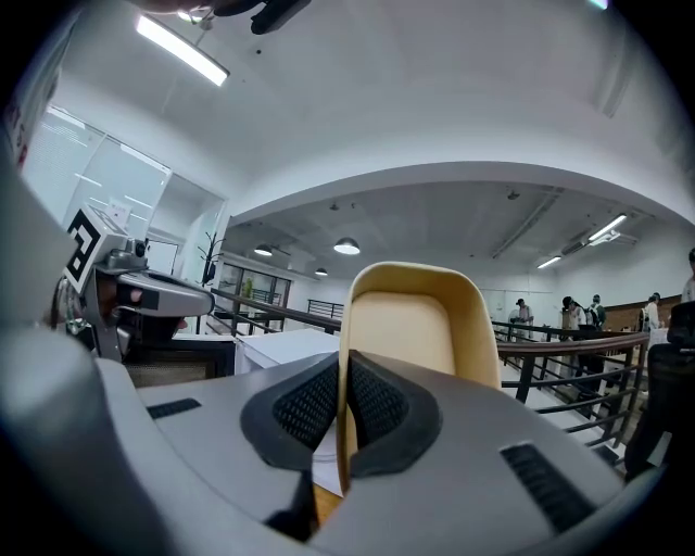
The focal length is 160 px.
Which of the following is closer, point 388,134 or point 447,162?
point 447,162

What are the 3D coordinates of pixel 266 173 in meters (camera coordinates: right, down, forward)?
(-1.196, -1.467, 2.027)

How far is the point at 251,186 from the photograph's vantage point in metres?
2.147

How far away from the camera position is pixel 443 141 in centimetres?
94.7

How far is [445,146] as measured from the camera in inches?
36.71

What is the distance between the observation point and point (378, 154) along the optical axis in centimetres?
117.5

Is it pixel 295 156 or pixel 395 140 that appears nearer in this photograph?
pixel 395 140

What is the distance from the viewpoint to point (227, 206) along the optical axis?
2.019m

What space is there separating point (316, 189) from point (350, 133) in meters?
0.756

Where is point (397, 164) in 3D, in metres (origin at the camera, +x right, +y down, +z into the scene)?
(0.367, -0.817, 1.067)

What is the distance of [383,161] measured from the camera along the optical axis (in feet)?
3.718

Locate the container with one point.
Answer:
[408,316]

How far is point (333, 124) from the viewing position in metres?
1.595

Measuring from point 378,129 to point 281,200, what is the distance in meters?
1.237

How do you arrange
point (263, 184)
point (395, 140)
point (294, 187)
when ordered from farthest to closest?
point (263, 184) > point (294, 187) > point (395, 140)

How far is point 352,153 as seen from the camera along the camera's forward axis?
4.315 ft

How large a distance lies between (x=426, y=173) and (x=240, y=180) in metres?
2.656

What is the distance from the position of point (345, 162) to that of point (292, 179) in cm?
67.0
